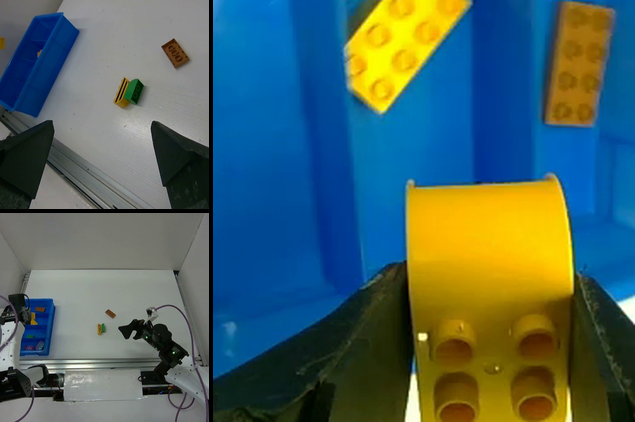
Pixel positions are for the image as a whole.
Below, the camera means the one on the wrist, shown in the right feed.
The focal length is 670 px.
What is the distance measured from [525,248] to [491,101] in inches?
7.91

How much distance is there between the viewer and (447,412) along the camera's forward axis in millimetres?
136

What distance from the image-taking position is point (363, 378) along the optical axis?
10.2 centimetres

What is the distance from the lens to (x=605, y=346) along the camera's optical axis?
0.313 feet

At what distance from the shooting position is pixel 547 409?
13.5 cm

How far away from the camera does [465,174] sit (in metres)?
0.344

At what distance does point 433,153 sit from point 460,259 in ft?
0.689

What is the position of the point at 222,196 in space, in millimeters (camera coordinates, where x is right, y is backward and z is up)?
(-84, -297, 6)

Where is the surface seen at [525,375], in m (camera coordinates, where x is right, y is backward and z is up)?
(0.021, -0.133, -0.033)

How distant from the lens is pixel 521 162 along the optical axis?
303 millimetres

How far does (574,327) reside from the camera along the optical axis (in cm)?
12.4

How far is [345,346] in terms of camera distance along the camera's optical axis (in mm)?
100

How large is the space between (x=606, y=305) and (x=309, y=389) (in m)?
0.057

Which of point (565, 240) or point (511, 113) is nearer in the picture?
point (565, 240)

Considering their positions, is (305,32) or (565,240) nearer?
(565,240)

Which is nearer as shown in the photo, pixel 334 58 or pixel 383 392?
pixel 383 392

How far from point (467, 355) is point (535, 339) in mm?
14
